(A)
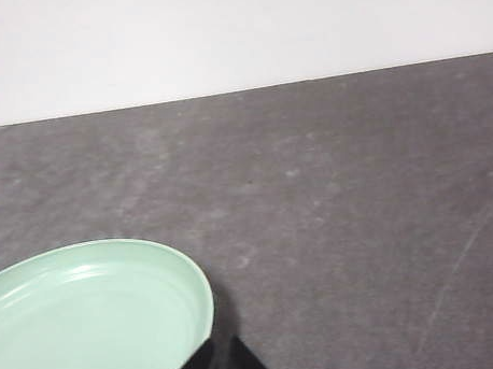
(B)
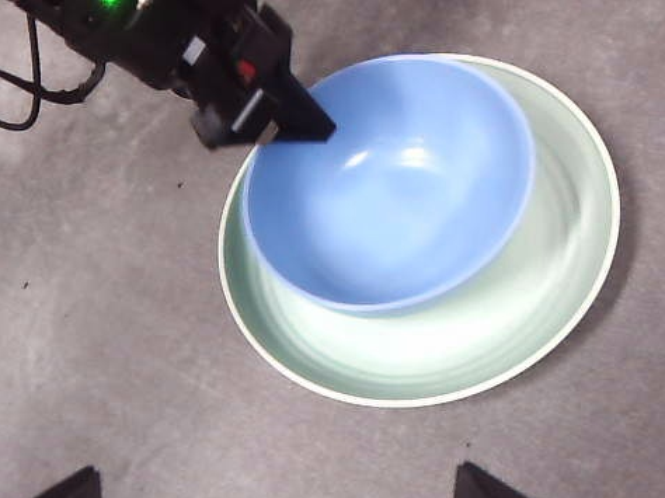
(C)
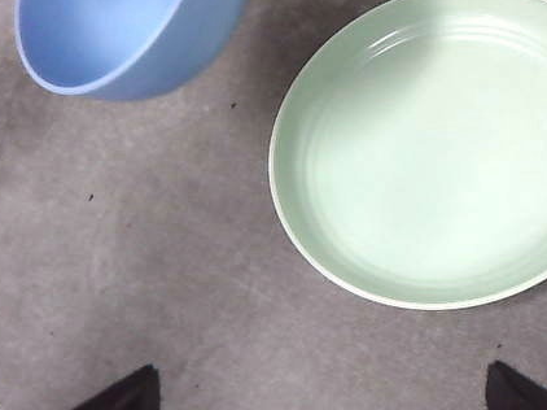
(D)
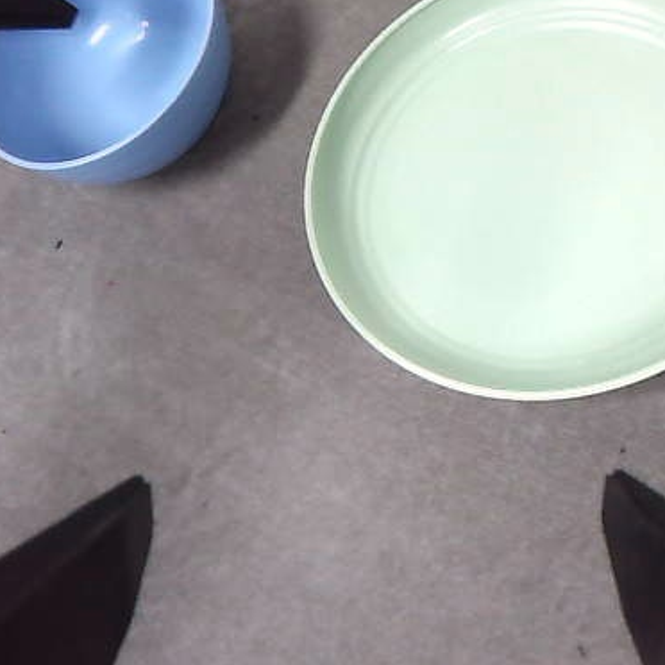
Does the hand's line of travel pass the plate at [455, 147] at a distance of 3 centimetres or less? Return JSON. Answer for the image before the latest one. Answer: {"estimate": false}
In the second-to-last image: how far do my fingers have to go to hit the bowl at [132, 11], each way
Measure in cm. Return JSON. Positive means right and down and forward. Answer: {"right_cm": -10.8, "down_cm": -7.4, "forward_cm": 25.3}
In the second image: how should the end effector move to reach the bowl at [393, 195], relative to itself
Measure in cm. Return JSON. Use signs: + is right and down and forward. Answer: {"right_cm": 6.5, "down_cm": -1.6, "forward_cm": 25.6}
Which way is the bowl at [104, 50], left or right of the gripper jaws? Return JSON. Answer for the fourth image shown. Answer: {"estimate": "left"}
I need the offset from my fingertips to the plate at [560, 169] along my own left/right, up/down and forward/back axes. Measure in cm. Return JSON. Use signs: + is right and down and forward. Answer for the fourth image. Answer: {"right_cm": 7.7, "down_cm": -0.3, "forward_cm": 23.6}
